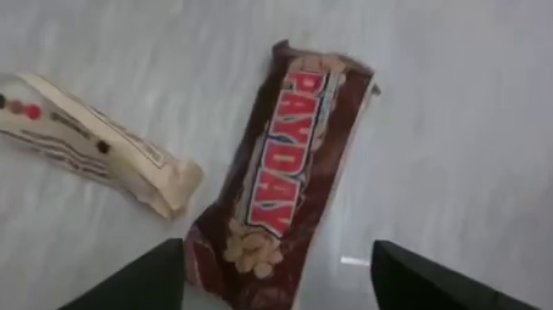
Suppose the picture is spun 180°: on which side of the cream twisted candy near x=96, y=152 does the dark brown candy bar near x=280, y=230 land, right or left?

Left

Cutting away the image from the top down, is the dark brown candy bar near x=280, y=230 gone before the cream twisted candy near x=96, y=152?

No

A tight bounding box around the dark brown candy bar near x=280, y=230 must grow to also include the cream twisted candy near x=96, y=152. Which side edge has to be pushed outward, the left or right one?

Left

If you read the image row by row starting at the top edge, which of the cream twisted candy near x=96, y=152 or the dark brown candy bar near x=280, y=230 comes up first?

The cream twisted candy

